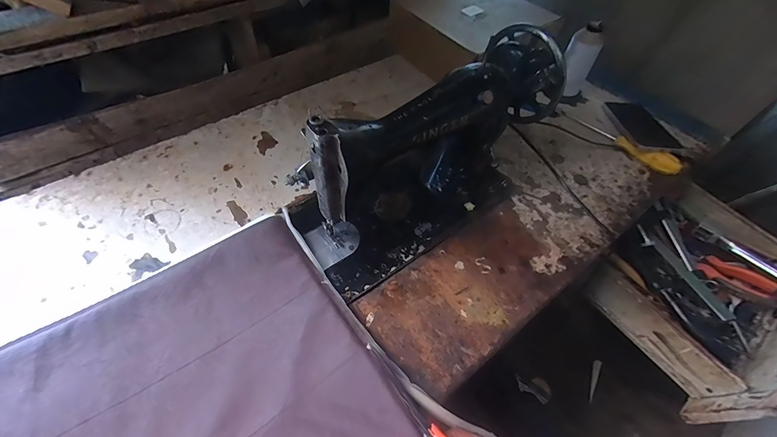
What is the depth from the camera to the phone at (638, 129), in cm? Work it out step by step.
Edge pixels: (602, 105), (684, 147)
Real span parallel to the image plane ≈ 17.1 cm
Span in pixels = √((684 - 602)² + (147 - 105)²) = 92 px
Focal length ≈ 340 px
Depth = focal length · real span / span in pixels = 340 · 17.1 / 92 = 63.2 cm
